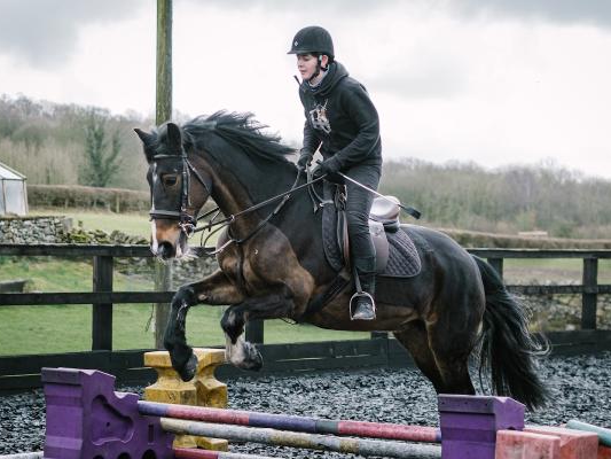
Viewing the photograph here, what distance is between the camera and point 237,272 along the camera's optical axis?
9474mm

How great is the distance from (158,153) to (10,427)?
3514 mm

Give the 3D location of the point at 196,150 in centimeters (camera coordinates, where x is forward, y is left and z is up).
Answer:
(962, 58, 42)

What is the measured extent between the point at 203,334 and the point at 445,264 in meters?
11.4

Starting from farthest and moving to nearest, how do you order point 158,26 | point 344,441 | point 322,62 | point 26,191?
point 26,191 > point 158,26 > point 322,62 > point 344,441

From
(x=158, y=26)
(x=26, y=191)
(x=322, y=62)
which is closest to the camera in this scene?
(x=322, y=62)

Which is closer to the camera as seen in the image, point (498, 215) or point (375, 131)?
point (375, 131)

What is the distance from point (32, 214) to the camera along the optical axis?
2590 centimetres

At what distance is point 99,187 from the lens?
26355 mm

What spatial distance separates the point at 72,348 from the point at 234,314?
1068cm

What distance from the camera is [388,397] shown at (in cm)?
1530

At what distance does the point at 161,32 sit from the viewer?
16338 mm

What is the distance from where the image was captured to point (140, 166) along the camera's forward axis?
87.4 feet

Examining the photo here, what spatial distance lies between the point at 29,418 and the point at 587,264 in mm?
10846

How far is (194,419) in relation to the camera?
812cm

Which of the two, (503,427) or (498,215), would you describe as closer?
(503,427)

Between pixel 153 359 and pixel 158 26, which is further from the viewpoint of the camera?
pixel 158 26

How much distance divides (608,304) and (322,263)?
18330 mm

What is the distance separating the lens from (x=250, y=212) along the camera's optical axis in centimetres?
962

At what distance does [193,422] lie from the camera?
855 cm

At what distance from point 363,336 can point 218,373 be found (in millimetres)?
3926

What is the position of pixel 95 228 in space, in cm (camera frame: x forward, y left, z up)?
(2606, 300, 1)

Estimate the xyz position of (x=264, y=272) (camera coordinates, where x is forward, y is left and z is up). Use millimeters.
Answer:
(9354, 212, -221)
